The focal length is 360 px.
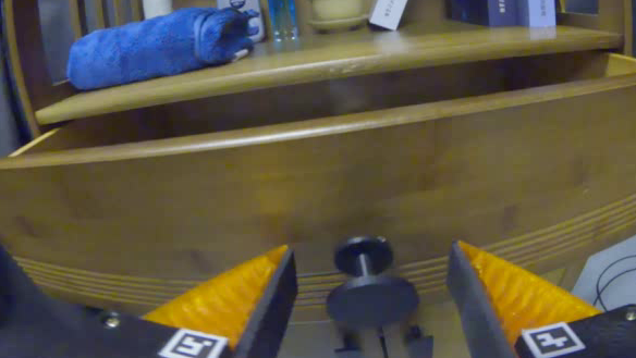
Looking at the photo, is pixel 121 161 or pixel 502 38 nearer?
pixel 121 161

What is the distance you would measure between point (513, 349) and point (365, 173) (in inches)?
3.75

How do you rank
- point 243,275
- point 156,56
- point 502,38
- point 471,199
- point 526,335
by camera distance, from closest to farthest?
point 526,335
point 243,275
point 471,199
point 502,38
point 156,56

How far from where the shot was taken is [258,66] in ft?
0.828

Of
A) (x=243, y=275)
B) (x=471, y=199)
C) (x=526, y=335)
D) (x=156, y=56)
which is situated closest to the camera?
(x=526, y=335)

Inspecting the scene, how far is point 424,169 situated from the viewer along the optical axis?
0.143 metres

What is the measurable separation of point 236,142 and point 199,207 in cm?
4.1

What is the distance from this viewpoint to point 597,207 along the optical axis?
159mm

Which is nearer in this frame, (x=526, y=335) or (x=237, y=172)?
(x=526, y=335)

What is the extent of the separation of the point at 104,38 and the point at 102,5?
0.396 feet

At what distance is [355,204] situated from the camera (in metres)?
0.152

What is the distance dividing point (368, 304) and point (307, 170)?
0.068 m

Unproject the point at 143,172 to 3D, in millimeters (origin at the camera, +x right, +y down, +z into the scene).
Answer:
(-78, 0, 146)

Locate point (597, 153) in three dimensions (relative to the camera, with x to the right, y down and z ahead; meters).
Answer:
(0.141, -0.008, 0.142)

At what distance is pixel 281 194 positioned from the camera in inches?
5.88

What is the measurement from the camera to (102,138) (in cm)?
28.3

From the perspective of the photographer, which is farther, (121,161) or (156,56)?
(156,56)

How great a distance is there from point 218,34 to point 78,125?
15.7 cm

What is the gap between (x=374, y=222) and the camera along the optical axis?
0.514ft

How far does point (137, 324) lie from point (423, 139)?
126 millimetres

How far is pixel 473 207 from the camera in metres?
0.154

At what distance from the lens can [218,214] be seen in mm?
156

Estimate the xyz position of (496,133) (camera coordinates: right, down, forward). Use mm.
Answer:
(74, -20, 136)
